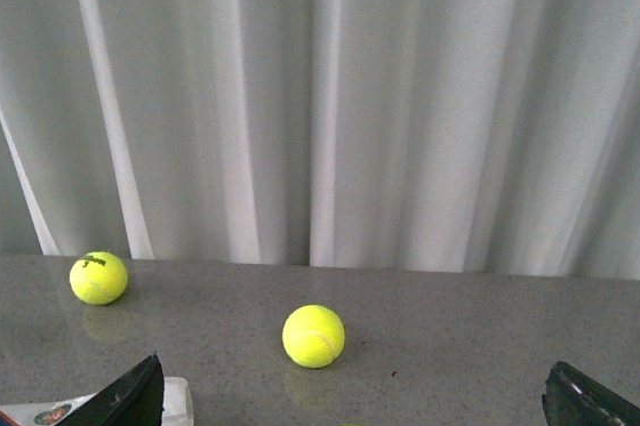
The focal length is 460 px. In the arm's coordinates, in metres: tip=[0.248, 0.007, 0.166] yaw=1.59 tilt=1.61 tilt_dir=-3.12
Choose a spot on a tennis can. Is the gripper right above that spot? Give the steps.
Tennis can: pixel (12, 424)
Where the gripper would land: below the picture
Gap right in the picture ≈ -0.245 m
Gap up in the picture ≈ 0.174 m
Picture right, in the arm's axes = (cos(yaw), sin(yaw)) = (cos(1.59), sin(1.59)) = (-0.019, 1.000)
Picture up, in the arm's axes = (-sin(yaw), cos(yaw)) = (-1.000, -0.019)
Move = gap right × picture right + gap up × picture up = -0.245 × (-0.019, 1.000) + 0.174 × (-1.000, -0.019) = (-0.169, -0.248) m
Goal = tip + move = (0.248, 0.007) + (-0.169, -0.248) = (0.079, -0.241) m
Length of the move = √((-0.169)² + (-0.248)²) = 0.300 m
Lined up (within 0.02 m)? 0.300 ≥ 0.02, so no
